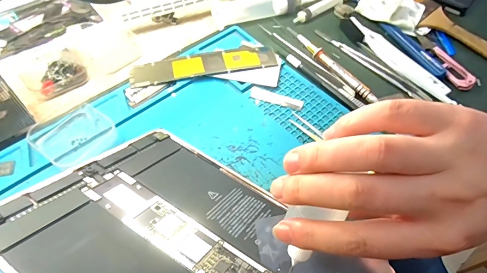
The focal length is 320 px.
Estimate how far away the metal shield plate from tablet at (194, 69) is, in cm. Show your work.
Edges: (129, 75), (274, 54)
True size across the line of sight ≈ 16.7 cm
Size in the image = √((274 - 129)² + (75 - 54)²) = 147 px
Distance = focal length × true size / size in the image = 320 × 16.7 / 147 = 36.4 cm
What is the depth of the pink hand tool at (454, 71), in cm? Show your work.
Edges: (431, 49), (476, 85)
True size across the line of sight ≈ 6.8 cm
Size in the image = √((476 - 431)² + (85 - 49)²) = 58 px
Distance = focal length × true size / size in the image = 320 × 6.8 / 58 = 37.5 cm
